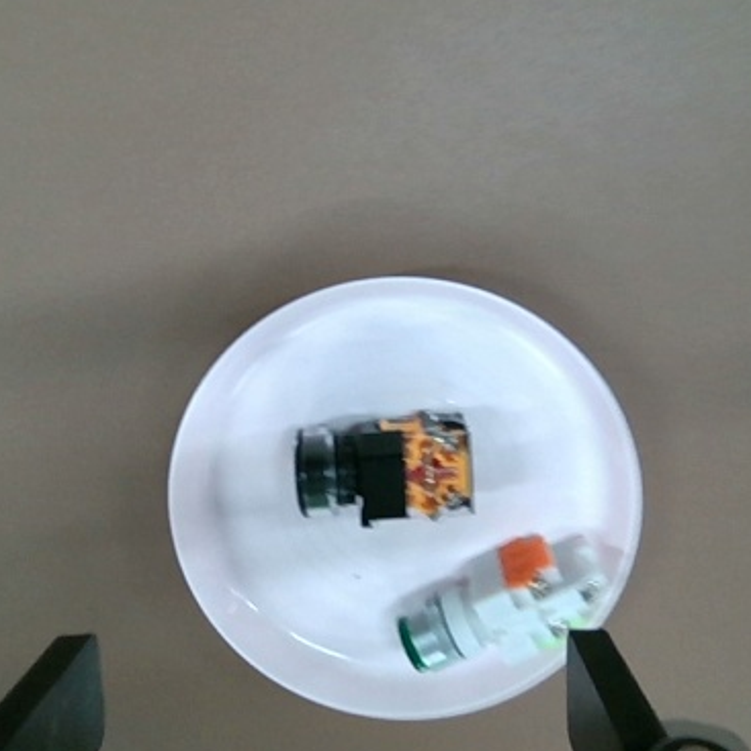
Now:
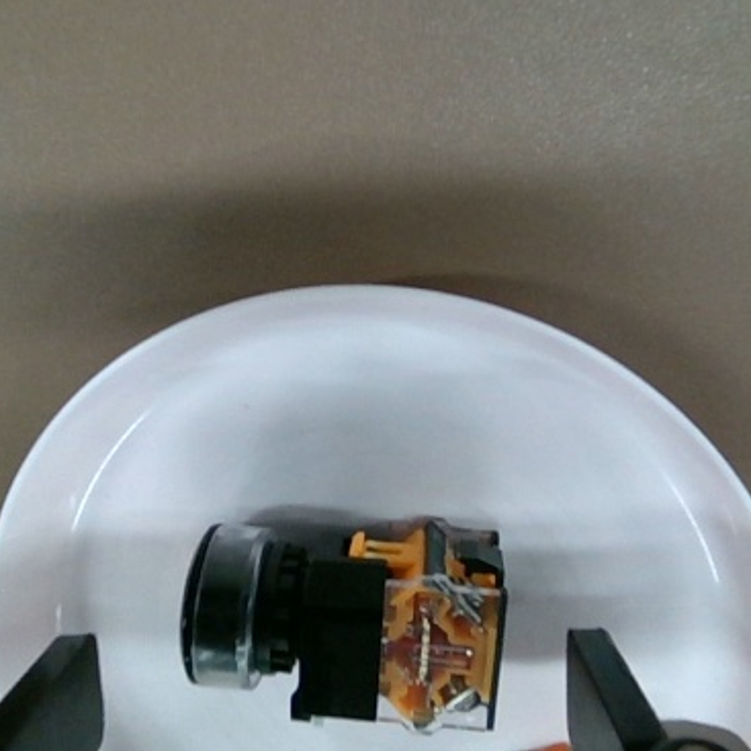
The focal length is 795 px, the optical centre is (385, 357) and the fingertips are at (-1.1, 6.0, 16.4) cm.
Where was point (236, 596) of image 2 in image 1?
[323, 463]
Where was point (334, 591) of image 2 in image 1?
[375, 446]
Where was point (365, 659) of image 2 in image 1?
[396, 483]
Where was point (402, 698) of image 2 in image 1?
[421, 504]
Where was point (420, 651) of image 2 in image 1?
[428, 475]
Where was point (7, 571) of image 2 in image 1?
[180, 477]
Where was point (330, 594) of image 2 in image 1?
[373, 448]
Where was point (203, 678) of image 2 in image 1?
[310, 512]
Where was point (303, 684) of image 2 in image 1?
[366, 504]
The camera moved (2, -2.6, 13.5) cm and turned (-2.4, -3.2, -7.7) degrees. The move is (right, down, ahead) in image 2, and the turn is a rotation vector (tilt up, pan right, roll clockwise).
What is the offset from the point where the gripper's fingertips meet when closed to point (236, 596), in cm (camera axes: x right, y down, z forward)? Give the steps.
In image 1: (323, 463)
Lens distortion: small
With the camera's turn undone = (323, 463) rotated by (2.4, 3.2, 7.7) degrees = (356, 423)
Shift in y = 423 − 596 = -173 px
Pixels from centre = 423 − 357 = 66 px
Depth = (focal length × move down − pixels from centre × move ahead) ÷ shift = (795 × (-2.6) − 66 × 13.5) ÷ (-173) = (-2067 − 891) ÷ (-173) = -2958 ÷ (-173) = 17.1 cm
Right of the camera = (x − centre x) × depth ÷ focal length = (236 − 385) × 17.1 ÷ 795 = -3.2 cm
Down from the camera = (y − centre y) × depth ÷ focal length = (596 − 357) × 17.1 ÷ 795 = 5.1 cm
From the fingertips = (right, down, depth) − fingertips = (-3.2, 5.1, 17.1) − (-1.1, 6.0, 16.4) = (-2.1, -0.9, 0.7) cm
Between the fingers? maybe
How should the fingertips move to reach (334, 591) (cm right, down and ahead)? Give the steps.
In image 1: (375, 446)
Lens distortion: small
With the camera's turn undone = (375, 446) rotated by (2.4, 3.2, 7.7) degrees = (410, 413)
Shift in y = 413 − 591 = -178 px
Pixels from centre = 413 − 357 = 56 px
Depth = (focal length × move down − pixels from centre × move ahead) ÷ shift = (795 × (-2.6) − 56 × 13.5) ÷ (-178) = (-2067 − 756) ÷ (-178) = -2823 ÷ (-178) = 15.9 cm
Right of the camera = (x − centre x) × depth ÷ focal length = (334 − 385) × 15.9 ÷ 795 = -1.0 cm
Down from the camera = (y − centre y) × depth ÷ focal length = (591 − 357) × 15.9 ÷ 795 = 4.7 cm
From the fingertips = (right, down, depth) − fingertips = (-1.0, 4.7, 15.9) − (-1.1, 6.0, 16.4) = (0.1, -1.3, -0.5) cm
Between the fingers? maybe
